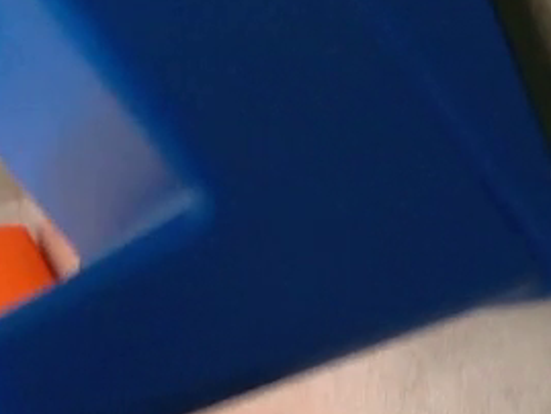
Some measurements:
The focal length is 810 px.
From where the picture was taken, point (x=209, y=292) is about 0.071 metres away.
The range from the camera to point (x=201, y=189) is 0.072 metres.
In this image, the depth of point (x=50, y=1) is roughly 0.070 metres.
